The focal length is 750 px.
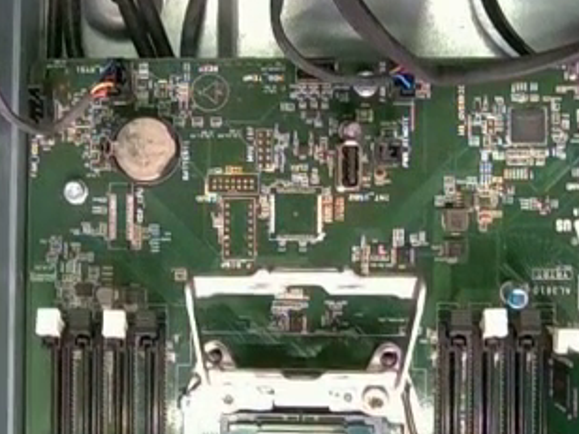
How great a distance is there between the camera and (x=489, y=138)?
0.790 feet

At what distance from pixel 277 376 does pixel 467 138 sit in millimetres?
97

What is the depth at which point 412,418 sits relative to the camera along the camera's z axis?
0.241 m

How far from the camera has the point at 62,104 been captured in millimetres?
241

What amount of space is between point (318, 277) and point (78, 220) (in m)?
0.081

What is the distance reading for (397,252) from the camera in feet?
0.794

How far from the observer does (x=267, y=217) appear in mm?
242

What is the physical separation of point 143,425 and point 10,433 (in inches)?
1.67

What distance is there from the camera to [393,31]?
25.2 cm

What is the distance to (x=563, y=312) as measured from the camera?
0.794 ft

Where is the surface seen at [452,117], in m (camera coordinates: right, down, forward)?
(0.052, -0.032, 0.241)

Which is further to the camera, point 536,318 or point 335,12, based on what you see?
point 335,12

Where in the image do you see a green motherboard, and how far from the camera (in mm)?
[499, 186], 241 mm

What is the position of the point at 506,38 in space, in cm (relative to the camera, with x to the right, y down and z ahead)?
(7.1, -5.9, 24.5)

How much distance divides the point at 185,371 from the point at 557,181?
134 millimetres

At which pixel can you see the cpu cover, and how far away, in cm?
(309,280), 24.3 cm

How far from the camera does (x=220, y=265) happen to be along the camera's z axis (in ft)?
0.796
